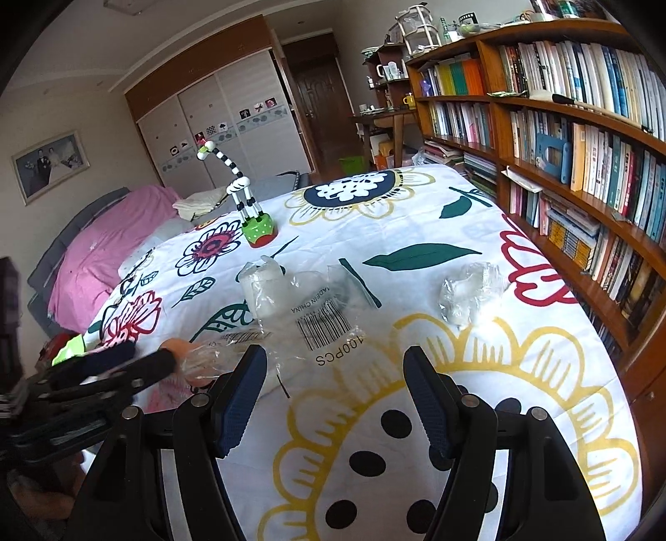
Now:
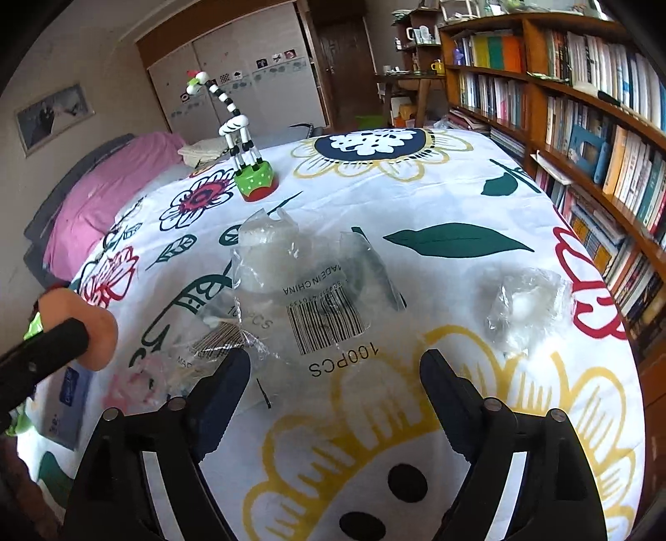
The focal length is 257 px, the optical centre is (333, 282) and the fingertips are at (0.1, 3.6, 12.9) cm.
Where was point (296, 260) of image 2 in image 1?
[298, 288]
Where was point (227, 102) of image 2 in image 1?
[232, 166]
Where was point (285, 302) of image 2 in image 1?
[294, 318]
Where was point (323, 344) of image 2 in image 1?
[324, 342]
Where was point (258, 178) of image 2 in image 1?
[262, 228]
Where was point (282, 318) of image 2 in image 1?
[293, 329]
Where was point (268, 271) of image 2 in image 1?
[279, 298]
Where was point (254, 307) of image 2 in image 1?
[271, 323]
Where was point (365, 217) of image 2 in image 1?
[348, 251]
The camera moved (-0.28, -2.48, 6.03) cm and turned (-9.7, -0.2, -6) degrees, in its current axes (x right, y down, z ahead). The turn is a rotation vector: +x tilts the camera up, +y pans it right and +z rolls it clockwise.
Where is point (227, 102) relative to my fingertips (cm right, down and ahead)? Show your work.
Same point in image 1: (232, 166)
Lens distortion: too large to triangulate
Estimated depth ≈ 19.7 cm
Right of the camera ≈ -10.7 cm
Down from the camera ≈ -18.3 cm
Offset = (right, down, depth) - fingertips = (-10.7, -18.3, 19.7) - (0.1, 3.6, 12.9) = (-10.8, -21.9, 6.8) cm
Between the fingers? no
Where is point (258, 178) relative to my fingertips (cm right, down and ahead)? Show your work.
Same point in image 1: (262, 228)
Lens distortion: too large to triangulate
Estimated depth ≈ 25.6 cm
Right of the camera ≈ -8.2 cm
Down from the camera ≈ -11.3 cm
Offset = (right, down, depth) - fingertips = (-8.2, -11.3, 25.6) - (0.1, 3.6, 12.9) = (-8.3, -14.9, 12.7) cm
Between the fingers? no
